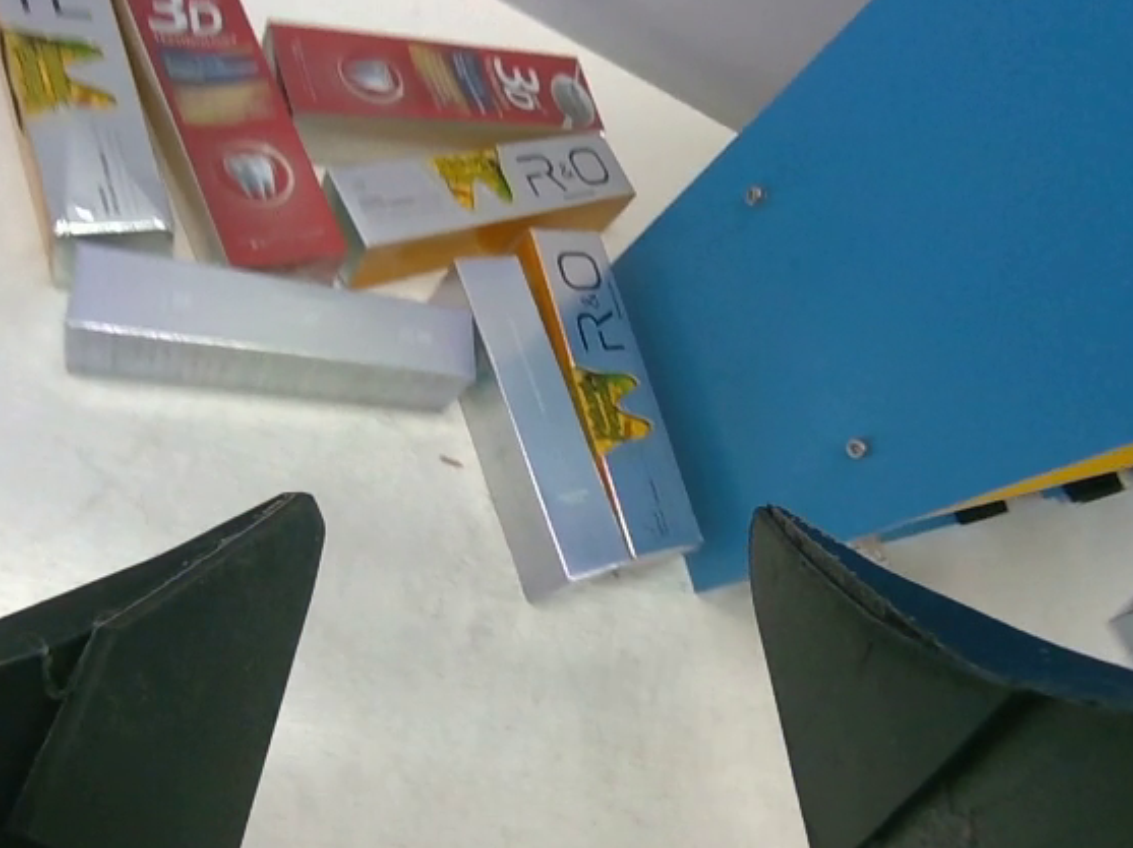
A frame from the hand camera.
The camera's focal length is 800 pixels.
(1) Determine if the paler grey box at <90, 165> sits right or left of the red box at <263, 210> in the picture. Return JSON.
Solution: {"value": "left"}
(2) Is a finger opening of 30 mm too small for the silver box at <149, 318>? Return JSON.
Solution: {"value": true}
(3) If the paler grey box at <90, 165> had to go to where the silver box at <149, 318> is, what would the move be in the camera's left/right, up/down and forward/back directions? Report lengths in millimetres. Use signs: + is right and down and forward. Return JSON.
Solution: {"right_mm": 32, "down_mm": 65, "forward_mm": -14}
